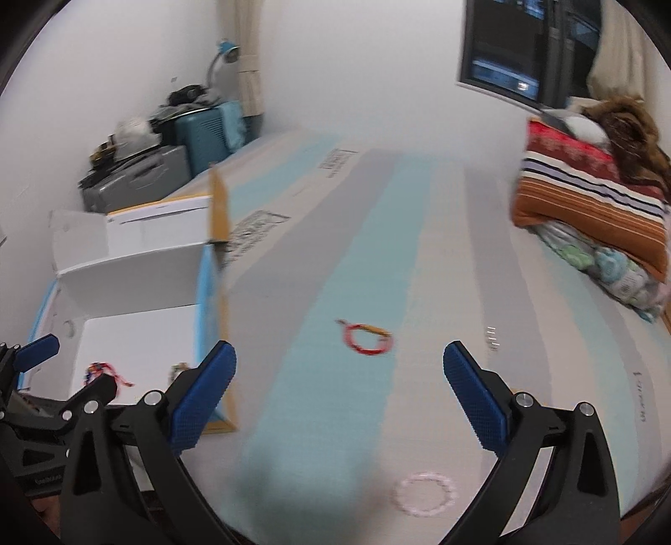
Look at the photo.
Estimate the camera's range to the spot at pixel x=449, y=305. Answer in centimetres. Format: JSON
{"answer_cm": 44.5}

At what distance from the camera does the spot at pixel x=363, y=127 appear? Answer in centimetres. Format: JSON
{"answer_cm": 108.9}

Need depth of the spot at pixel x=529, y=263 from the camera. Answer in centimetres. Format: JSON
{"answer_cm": 59.1}

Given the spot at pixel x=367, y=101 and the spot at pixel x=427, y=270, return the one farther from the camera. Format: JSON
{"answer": "spot at pixel x=367, y=101"}

